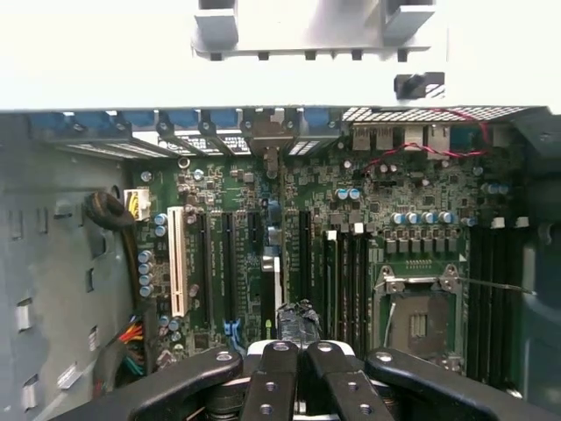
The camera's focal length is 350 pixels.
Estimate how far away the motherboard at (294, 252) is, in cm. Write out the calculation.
Physical span ~ 27.2 cm
Opposite edges: (138, 257), (468, 248)
Span in the image = sqrt((468 - 138)**2 + (257 - 248)**2) = 330 px
Distance = focal length * physical span / span in the image = 350 * 27.2 / 330 = 28.8 cm
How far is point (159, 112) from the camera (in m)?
0.17
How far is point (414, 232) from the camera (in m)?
0.28
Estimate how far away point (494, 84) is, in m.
0.13
